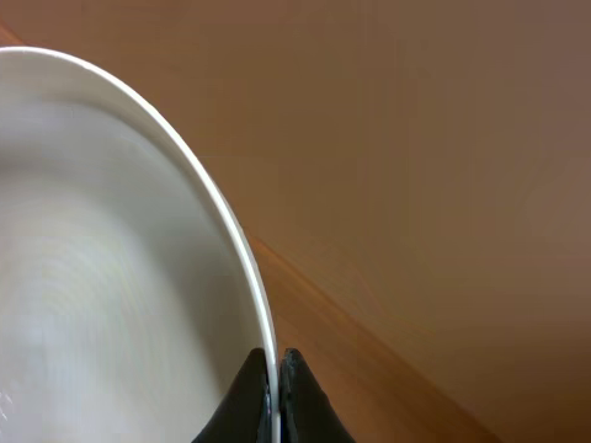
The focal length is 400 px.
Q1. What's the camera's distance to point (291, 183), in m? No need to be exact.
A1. 0.54 m

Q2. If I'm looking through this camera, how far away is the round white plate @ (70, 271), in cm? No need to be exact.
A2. 12 cm

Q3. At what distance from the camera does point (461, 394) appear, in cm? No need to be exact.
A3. 77 cm

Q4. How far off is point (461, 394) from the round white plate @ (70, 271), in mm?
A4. 809 mm

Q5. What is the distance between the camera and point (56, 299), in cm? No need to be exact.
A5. 13 cm

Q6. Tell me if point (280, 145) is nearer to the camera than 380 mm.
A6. no

